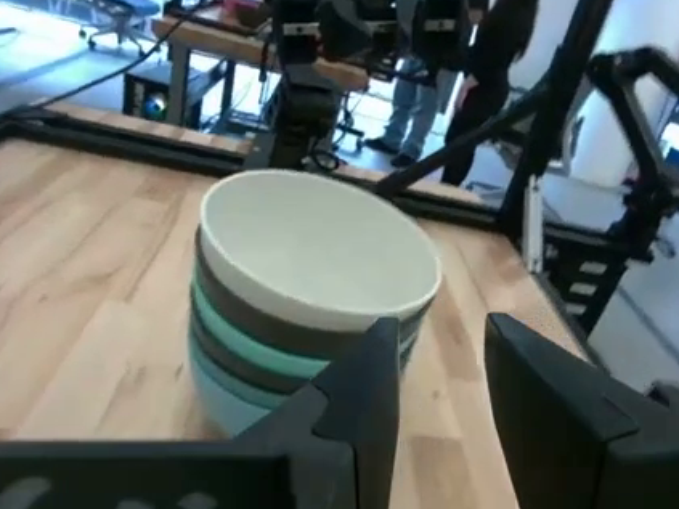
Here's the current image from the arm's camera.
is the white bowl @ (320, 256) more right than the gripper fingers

No.

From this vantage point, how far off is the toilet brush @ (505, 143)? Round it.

No toilet brush in this image.

